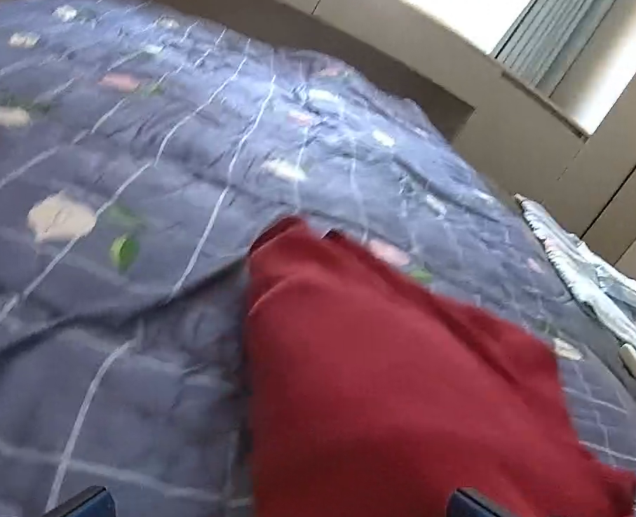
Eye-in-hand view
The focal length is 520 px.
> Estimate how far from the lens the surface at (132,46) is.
70.7 cm.
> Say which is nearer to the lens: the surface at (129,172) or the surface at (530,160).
The surface at (129,172).
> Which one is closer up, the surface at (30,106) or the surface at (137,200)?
The surface at (137,200).
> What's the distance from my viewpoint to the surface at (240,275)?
33.2 cm.
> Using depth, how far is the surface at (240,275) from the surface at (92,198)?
11.0 cm.
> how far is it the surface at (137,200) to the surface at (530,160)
185.9 cm.
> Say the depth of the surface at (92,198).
31.5 cm.
